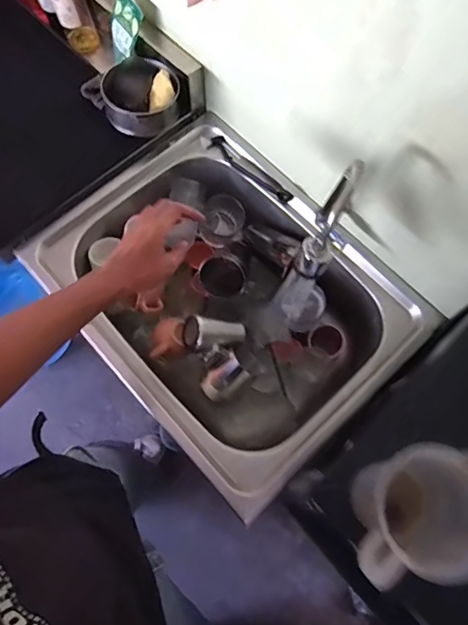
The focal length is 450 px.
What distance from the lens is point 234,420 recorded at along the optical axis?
0.840m

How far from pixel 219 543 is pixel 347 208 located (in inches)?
41.64

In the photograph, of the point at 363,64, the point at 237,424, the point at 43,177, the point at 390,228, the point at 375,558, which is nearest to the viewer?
the point at 375,558

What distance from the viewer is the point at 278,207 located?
88.7 centimetres

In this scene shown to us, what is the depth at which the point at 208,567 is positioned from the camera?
1311 millimetres

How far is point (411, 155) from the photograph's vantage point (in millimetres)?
596

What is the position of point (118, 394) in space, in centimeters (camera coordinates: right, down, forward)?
(-39.0, 27.6, 151.1)

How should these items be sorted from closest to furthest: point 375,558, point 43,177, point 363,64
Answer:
point 375,558 < point 363,64 < point 43,177

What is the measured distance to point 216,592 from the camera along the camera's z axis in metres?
1.312

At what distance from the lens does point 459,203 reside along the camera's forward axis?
608mm

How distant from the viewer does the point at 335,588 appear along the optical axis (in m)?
1.338

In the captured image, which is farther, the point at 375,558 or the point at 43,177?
the point at 43,177

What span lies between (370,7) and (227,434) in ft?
2.217

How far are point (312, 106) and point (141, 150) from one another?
1.125ft

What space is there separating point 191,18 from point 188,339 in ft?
1.861

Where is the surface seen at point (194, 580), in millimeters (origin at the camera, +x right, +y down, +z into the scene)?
(-115, 770, 1293)

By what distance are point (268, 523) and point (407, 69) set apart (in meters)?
1.250

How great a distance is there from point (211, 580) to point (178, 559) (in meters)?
0.122

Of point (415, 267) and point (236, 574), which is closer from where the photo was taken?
point (415, 267)

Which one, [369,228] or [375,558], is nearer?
[375,558]

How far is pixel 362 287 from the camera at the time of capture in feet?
2.606

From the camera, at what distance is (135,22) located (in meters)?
0.841

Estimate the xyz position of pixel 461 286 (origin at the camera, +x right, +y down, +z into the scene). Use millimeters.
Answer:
(358, -41, 705)
